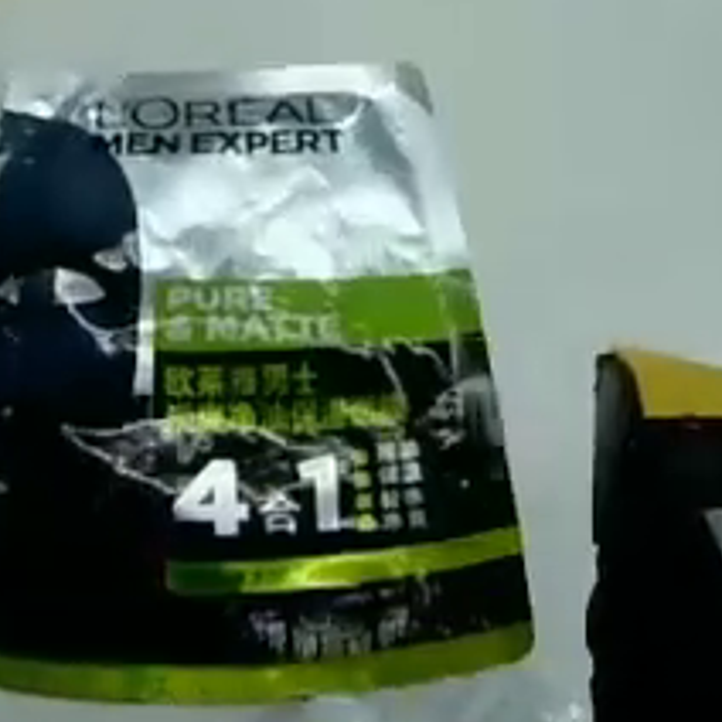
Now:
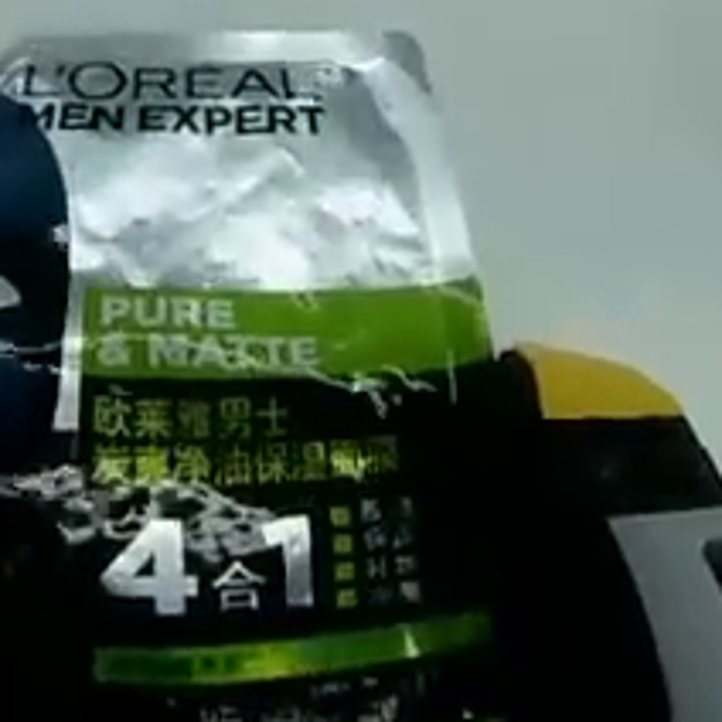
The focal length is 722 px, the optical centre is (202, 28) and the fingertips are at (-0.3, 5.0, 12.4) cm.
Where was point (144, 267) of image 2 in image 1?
[201, 263]
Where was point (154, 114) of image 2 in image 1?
[204, 139]
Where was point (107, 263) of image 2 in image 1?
[171, 262]
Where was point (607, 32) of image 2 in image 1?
[605, 67]
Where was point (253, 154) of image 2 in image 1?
[286, 171]
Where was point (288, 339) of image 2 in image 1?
[317, 317]
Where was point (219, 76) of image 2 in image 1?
[257, 106]
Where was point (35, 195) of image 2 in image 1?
[110, 209]
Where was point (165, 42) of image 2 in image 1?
[211, 78]
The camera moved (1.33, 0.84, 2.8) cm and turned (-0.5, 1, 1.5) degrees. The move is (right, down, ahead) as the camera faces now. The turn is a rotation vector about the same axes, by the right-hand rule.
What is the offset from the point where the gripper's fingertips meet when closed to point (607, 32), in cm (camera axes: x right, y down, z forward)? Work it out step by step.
Match in image 1: (605, 67)
Lens distortion: too large to triangulate
Estimated depth ≈ 18.2 cm
Right of the camera ≈ 11.5 cm
Down from the camera ≈ 0.1 cm
From the fingertips = (right, down, depth) − fingertips = (11.5, 0.1, 18.2) − (-0.3, 5.0, 12.4) = (11.8, -4.9, 5.8) cm
Between the fingers? no
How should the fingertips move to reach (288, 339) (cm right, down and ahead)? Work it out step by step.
Match in image 1: (317, 317)
Lens distortion: too large to triangulate
Estimated depth ≈ 12.3 cm
Right of the camera ≈ 1.6 cm
Down from the camera ≈ 5.7 cm
From the fingertips = (right, down, depth) − fingertips = (1.6, 5.7, 12.3) − (-0.3, 5.0, 12.4) = (1.9, 0.7, -0.1) cm
Between the fingers? yes
